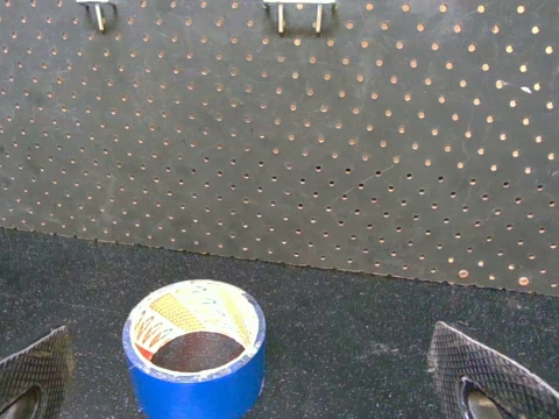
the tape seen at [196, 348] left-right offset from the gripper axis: Left 46 mm
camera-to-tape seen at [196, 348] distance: 295 mm
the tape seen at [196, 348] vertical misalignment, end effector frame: Down 159 mm
